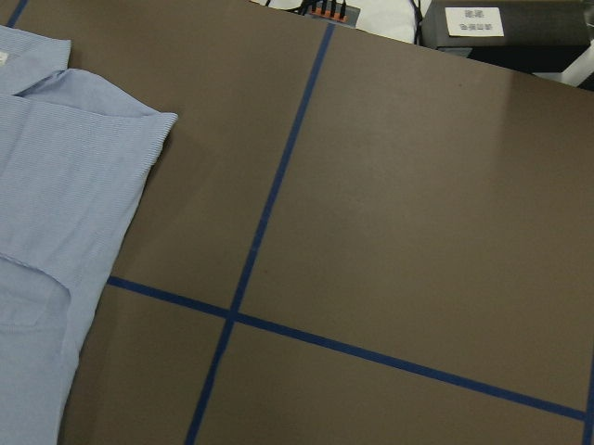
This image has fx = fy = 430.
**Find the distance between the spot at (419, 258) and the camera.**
49.3 cm

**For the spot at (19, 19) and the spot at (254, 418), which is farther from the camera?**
The spot at (19, 19)

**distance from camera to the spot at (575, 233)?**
50.5 cm

